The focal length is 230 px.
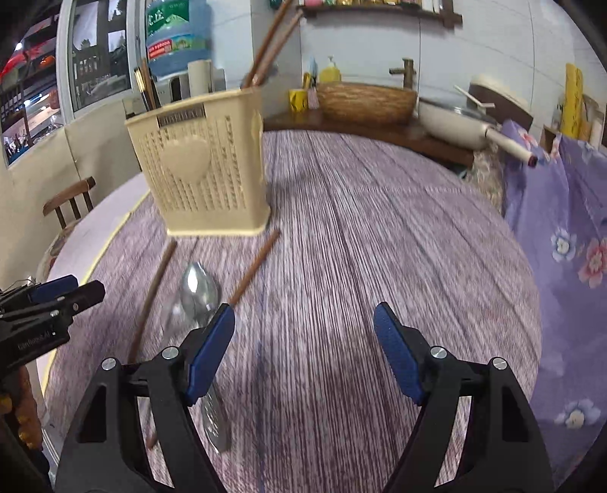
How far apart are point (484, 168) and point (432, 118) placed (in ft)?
0.725

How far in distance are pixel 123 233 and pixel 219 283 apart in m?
0.212

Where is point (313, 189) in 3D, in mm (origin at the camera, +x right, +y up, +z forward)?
(13, 80, 332)

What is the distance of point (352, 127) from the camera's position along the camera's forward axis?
0.654 m

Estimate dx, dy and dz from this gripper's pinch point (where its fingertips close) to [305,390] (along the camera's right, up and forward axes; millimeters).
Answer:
(0, -60, 4)

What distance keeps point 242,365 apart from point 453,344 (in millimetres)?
164

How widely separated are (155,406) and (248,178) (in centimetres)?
20.3

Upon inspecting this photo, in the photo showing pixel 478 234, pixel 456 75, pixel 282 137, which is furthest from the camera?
pixel 456 75

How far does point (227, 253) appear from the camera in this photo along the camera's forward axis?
23.7 centimetres

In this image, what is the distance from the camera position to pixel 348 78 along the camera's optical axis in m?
0.906

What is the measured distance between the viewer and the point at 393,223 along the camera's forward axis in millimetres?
269

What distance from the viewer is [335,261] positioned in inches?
8.87

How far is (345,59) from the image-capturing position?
84.3 centimetres

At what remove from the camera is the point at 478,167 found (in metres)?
0.532

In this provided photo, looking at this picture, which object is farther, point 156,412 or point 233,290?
point 233,290

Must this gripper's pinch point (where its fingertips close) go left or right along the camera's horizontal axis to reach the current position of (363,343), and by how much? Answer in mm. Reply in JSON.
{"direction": "right", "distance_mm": 43}

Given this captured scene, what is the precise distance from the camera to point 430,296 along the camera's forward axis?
18.5 cm

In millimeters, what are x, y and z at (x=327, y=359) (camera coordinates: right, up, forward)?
(17, -81, 151)

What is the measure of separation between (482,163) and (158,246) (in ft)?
2.660

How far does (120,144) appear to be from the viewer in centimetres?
71.0

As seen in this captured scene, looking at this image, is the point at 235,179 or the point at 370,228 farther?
the point at 370,228

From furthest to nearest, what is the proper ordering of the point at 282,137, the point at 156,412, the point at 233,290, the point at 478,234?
the point at 282,137 → the point at 478,234 → the point at 233,290 → the point at 156,412

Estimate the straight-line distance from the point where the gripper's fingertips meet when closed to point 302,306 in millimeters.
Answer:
59

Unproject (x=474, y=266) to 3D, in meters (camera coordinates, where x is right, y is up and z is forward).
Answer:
(0.189, -0.024, 0.209)

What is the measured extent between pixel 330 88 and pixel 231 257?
0.682 metres

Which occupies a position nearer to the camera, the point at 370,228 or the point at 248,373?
the point at 248,373

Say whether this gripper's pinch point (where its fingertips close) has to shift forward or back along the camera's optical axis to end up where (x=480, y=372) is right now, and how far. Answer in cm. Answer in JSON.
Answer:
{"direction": "back", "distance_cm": 7.3}
